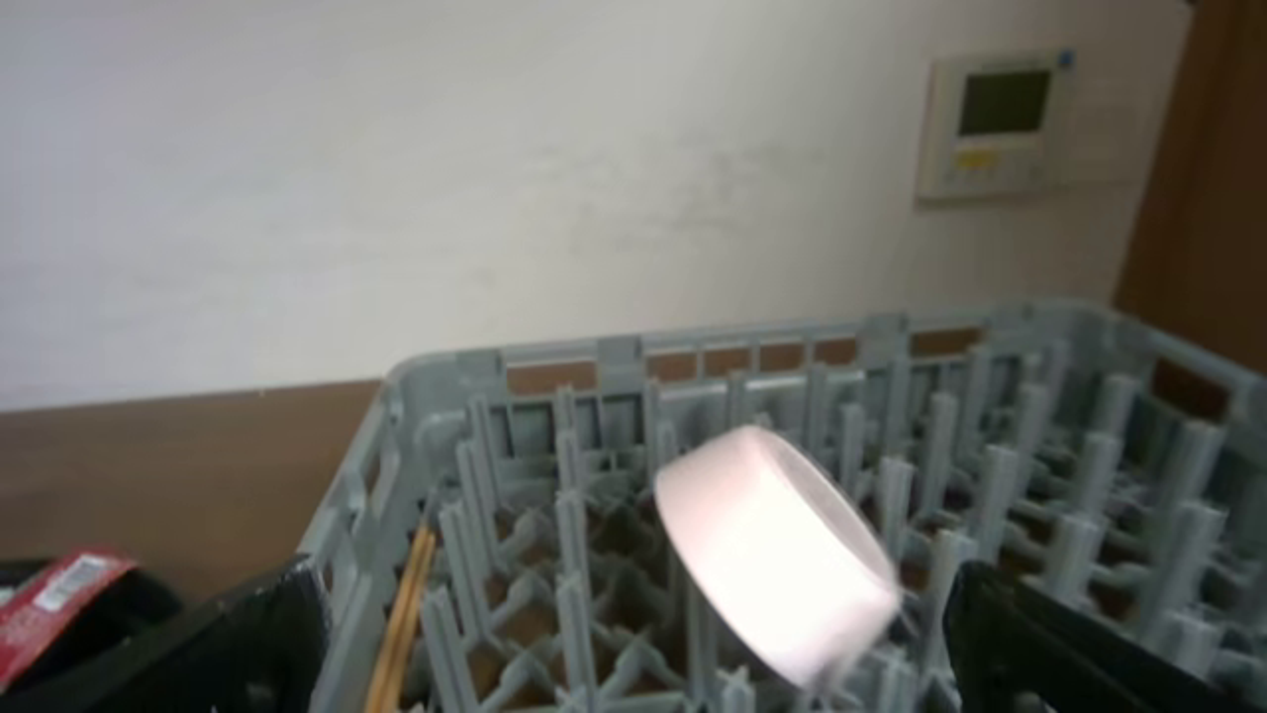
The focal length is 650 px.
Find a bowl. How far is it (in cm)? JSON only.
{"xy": [779, 555], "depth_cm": 24.0}
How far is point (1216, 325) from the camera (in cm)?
58.8
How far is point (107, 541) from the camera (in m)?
0.437
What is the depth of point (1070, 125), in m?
0.602
